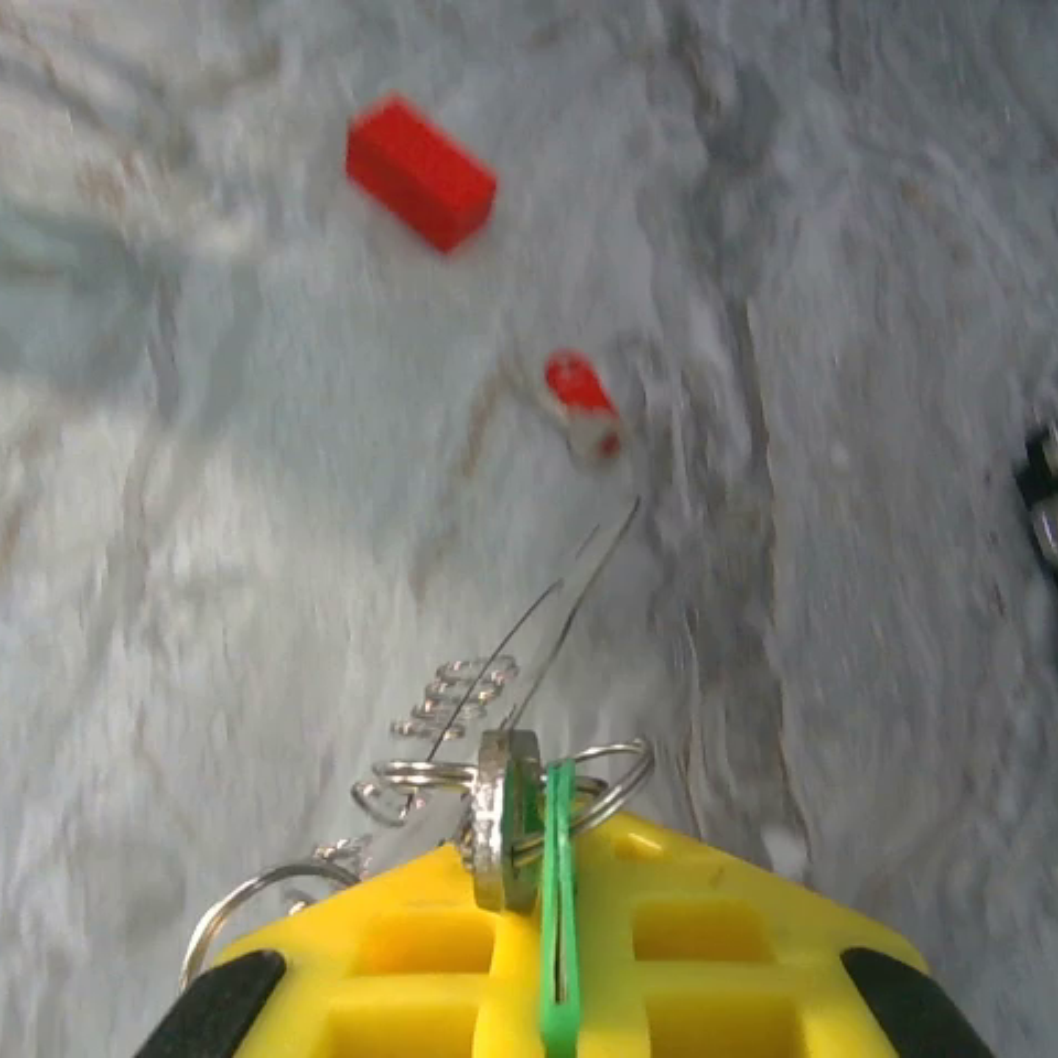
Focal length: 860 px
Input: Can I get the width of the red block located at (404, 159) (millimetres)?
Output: 37 millimetres, roughly.
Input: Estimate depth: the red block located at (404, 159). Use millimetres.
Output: It's roughly 351 millimetres from the lens.
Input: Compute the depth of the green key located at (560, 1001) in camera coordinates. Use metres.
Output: About 0.059 metres.
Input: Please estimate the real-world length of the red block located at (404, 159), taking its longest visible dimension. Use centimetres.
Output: Approximately 6.6 centimetres.
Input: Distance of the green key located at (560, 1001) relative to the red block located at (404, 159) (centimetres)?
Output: They're about 35.1 centimetres apart.
